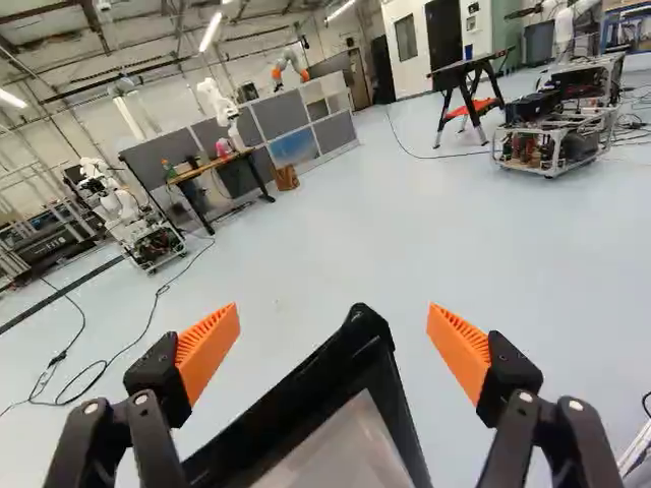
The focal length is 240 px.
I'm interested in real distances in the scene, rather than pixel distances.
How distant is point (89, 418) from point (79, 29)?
30.422 ft

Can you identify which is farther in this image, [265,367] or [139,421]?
[265,367]

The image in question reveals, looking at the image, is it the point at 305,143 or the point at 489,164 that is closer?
the point at 489,164

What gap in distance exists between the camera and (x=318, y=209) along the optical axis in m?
2.623

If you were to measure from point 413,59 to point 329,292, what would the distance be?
29.155 feet

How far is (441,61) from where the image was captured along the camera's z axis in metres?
6.622

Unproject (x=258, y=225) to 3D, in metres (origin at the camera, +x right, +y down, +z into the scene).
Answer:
(-0.898, -0.339, 2.828)

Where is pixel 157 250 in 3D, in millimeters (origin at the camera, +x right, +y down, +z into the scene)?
(-1919, -41, 2586)

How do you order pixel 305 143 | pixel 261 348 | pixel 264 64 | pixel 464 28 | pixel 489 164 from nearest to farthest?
pixel 261 348
pixel 489 164
pixel 305 143
pixel 464 28
pixel 264 64

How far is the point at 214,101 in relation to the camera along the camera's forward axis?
2.609 metres

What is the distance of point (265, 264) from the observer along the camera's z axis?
6.581 ft

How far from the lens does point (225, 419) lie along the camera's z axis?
1008 mm

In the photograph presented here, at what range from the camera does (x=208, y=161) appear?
3.168m

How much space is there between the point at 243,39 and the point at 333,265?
8.928m

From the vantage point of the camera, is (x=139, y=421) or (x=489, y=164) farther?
(x=489, y=164)

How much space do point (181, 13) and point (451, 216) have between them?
27.317 feet

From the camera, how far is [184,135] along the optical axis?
118.37 inches

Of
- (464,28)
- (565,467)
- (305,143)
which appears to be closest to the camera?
(565,467)

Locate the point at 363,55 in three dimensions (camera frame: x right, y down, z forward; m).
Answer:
(1.014, -7.313, 8.806)

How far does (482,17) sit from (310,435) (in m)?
8.878

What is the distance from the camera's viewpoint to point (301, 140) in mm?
3911

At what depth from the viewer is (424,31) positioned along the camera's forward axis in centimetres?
664.2

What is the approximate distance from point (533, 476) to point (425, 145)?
352.1cm
